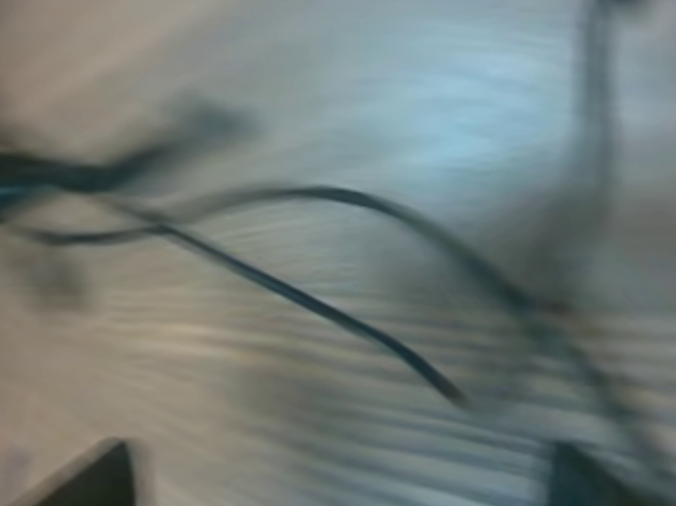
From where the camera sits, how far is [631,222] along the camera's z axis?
0.151 metres

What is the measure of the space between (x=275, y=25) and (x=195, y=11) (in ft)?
0.226

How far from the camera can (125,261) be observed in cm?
35.4

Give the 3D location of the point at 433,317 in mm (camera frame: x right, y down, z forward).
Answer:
(28, 18, 195)

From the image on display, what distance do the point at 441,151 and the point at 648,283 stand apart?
70 mm

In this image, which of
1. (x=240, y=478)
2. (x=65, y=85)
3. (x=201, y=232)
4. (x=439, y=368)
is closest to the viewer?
(x=439, y=368)

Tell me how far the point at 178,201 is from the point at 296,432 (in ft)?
0.417

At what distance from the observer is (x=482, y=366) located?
0.181 m

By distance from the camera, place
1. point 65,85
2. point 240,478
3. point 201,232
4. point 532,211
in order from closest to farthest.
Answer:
point 532,211, point 240,478, point 201,232, point 65,85

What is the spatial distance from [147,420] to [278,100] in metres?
0.171

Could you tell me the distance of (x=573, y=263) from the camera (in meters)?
0.162

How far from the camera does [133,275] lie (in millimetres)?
345

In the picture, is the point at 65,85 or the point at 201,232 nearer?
the point at 201,232

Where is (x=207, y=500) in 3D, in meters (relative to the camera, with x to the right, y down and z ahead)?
(-0.054, 0.103, 0.284)

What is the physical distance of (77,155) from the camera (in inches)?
16.21

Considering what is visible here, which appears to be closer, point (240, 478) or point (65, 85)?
point (240, 478)

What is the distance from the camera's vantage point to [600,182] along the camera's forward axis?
15.7 cm

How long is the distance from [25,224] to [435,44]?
0.386 metres

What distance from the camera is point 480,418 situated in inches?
7.13

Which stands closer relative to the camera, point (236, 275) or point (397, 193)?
point (397, 193)

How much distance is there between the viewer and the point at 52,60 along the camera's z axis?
0.452 metres

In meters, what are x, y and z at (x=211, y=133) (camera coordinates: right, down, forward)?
(-0.055, -0.052, 0.291)

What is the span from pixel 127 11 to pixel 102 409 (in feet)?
0.718
